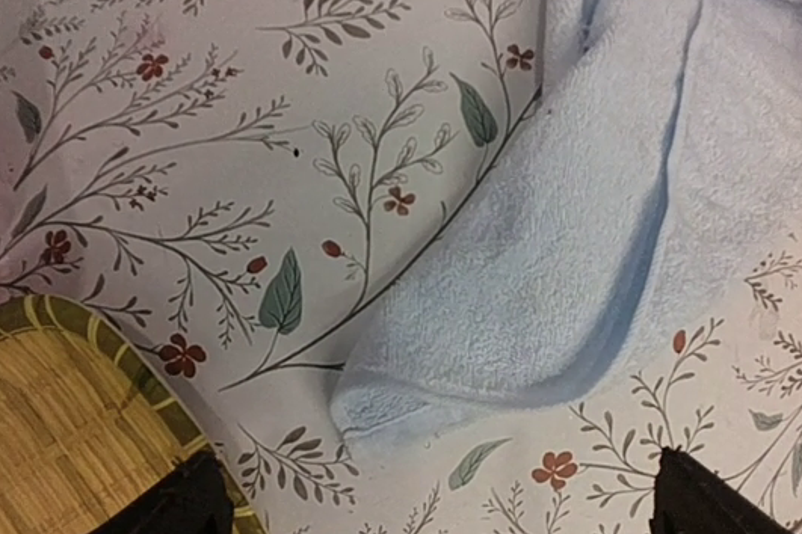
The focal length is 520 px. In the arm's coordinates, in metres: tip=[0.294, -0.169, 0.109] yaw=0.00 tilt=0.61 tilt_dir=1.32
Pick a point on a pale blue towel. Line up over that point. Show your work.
Pale blue towel: at (718, 44)
Where the gripper would land: (397, 398)
Gap right in the picture ≈ 0.175 m
Gap up in the picture ≈ 0.173 m
Picture right, in the arm's axes = (cos(yaw), sin(yaw)) = (cos(0.00), sin(0.00)) = (1.000, 0.000)
Picture up, in the arm's axes = (-sin(yaw), cos(yaw)) = (0.000, 1.000)
Move = gap right · picture right + gap up · picture up = 0.175 · (1.000, 0.000) + 0.173 · (0.000, 1.000) = (0.175, 0.173) m
Goal = tip + move = (0.294, -0.169) + (0.175, 0.173) = (0.469, 0.004) m
Distance to move = √(0.175² + 0.173²) = 0.246 m
Lined up already (within 0.02 m)? 0.246 ≥ 0.02, so no
